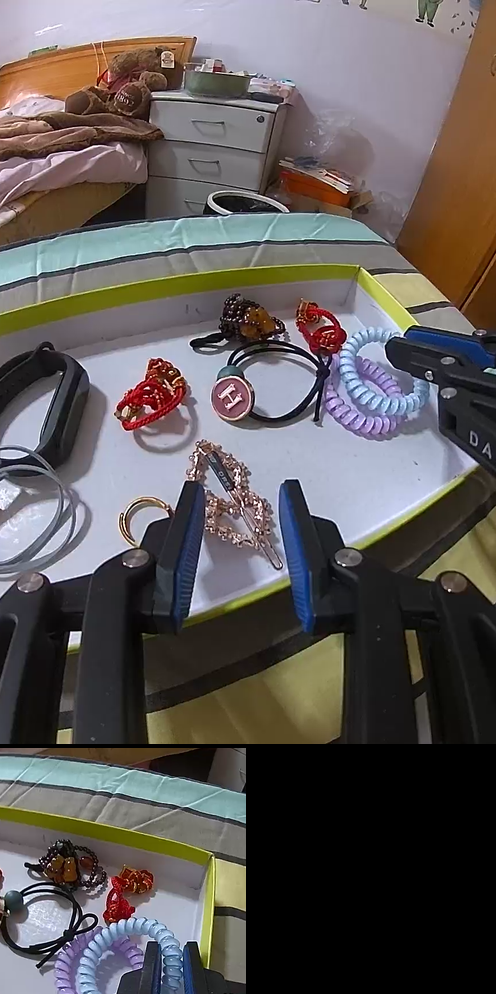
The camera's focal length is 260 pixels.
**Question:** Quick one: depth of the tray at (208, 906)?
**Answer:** Approximately 134 mm.

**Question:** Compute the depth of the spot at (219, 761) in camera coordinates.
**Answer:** Approximately 1056 mm.

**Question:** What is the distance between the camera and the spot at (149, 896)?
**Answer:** Approximately 170 mm.

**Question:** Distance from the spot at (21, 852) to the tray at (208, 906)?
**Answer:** Approximately 141 mm.

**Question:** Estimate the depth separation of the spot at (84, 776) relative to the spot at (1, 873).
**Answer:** Approximately 92 mm.

